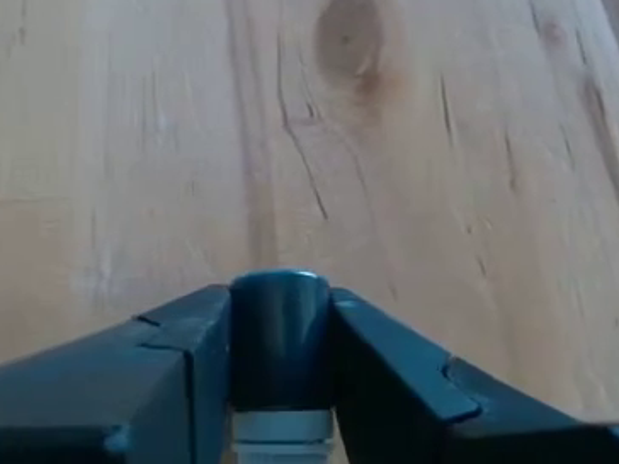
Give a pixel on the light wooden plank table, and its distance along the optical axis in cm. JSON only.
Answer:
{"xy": [85, 96], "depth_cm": 11.3}

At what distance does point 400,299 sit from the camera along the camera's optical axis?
0.111 m

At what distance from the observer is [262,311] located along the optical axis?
0.290ft

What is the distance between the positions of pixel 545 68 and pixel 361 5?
0.044 m

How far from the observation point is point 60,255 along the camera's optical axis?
103mm

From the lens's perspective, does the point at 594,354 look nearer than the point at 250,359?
No

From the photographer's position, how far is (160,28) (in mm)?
121

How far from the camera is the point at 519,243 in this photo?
0.389 ft

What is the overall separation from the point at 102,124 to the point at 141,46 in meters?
0.021

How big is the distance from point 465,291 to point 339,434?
37mm

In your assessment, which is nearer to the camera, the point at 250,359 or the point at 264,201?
the point at 250,359

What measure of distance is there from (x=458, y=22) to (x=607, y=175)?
0.047 metres

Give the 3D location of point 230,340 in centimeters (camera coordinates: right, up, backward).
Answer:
(-1.3, -1.7, -8.8)

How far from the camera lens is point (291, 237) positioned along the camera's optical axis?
11.1 centimetres

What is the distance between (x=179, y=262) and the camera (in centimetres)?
10.6

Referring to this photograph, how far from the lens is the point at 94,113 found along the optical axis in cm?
11.2

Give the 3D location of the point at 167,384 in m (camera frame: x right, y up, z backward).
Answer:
(-0.015, -0.016, -0.058)

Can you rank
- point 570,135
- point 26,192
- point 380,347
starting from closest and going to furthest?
point 380,347, point 26,192, point 570,135
